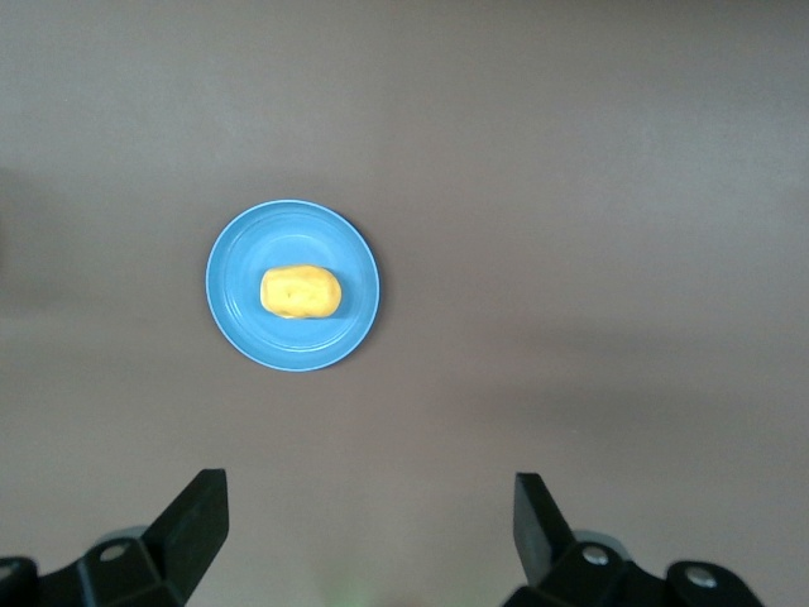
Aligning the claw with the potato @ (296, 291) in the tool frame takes 10.5 centimeters to the left and 3.3 centimeters up.
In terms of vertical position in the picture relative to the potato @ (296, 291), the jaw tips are further down.
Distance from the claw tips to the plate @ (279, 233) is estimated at 44.2 centimeters.
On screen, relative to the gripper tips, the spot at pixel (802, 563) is lower.
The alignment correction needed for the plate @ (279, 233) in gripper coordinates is 13.1 centimeters to the left and 9.6 centimeters up.
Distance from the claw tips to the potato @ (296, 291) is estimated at 38.3 centimeters.
